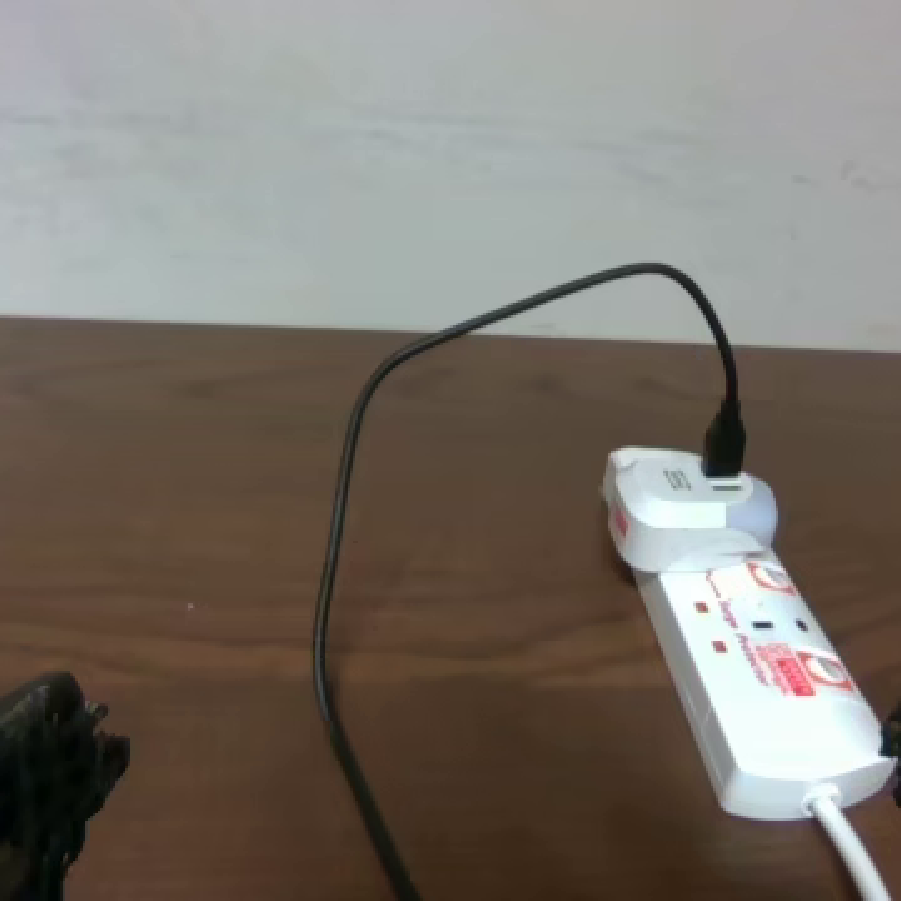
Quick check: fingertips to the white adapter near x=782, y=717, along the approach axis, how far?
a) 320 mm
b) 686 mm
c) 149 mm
c

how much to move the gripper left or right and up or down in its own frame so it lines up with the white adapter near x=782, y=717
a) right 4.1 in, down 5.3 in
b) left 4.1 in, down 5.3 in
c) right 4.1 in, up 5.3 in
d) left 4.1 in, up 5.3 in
a

